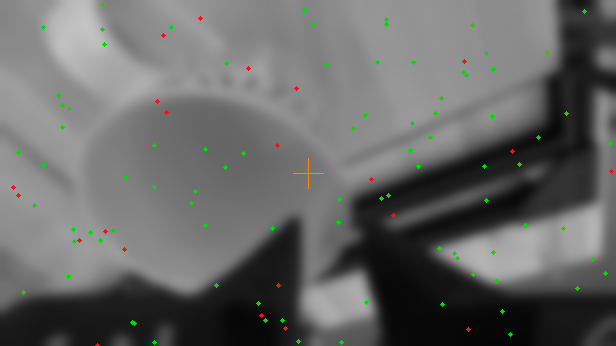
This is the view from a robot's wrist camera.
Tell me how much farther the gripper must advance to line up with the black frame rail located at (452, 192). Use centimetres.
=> 13.9 centimeters.
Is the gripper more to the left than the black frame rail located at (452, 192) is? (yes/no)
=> Yes.
